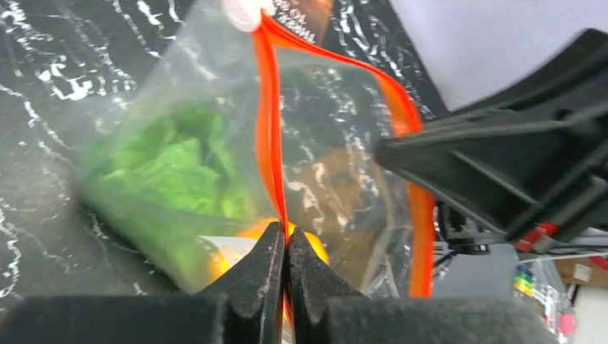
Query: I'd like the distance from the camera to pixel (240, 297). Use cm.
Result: 7.5 cm
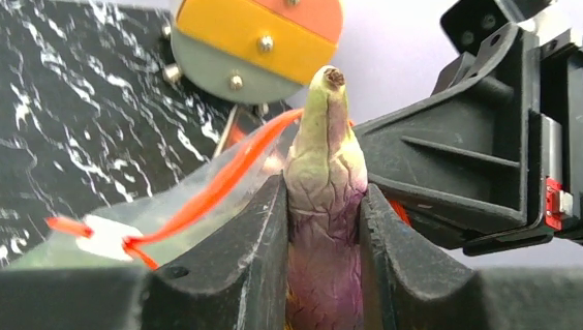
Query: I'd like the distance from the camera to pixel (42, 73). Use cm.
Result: 53.1 cm
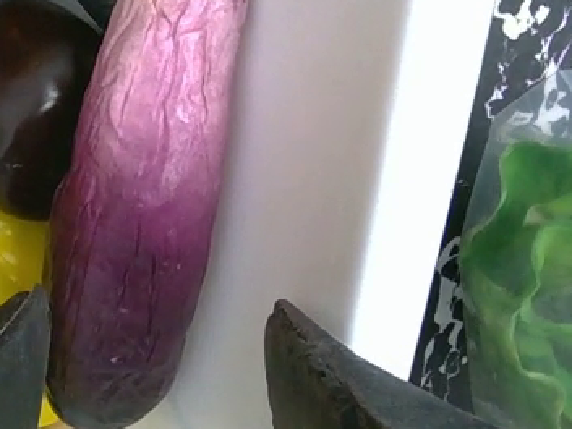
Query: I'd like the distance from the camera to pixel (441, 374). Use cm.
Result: 37.9 cm
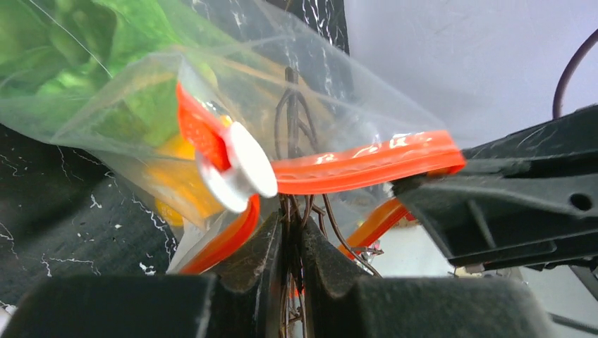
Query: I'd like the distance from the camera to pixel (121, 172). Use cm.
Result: 28.1 cm
